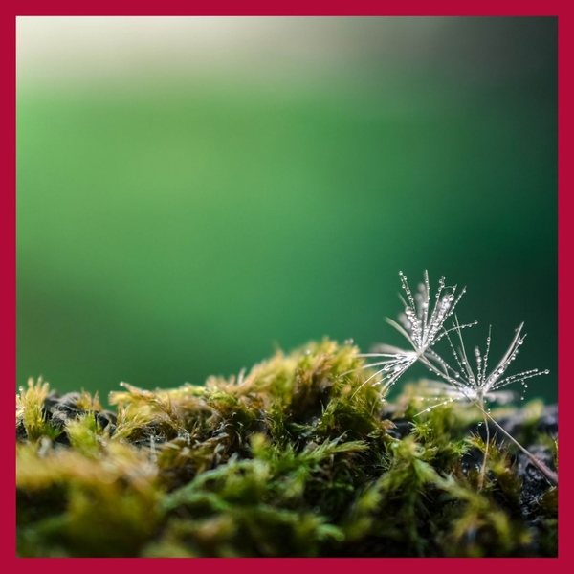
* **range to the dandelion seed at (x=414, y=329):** 5.3 centimetres
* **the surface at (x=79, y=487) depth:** 4.2 centimetres
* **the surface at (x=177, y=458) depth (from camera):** 4.6 centimetres
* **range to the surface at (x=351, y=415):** 5.1 centimetres
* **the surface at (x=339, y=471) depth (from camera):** 4.7 centimetres
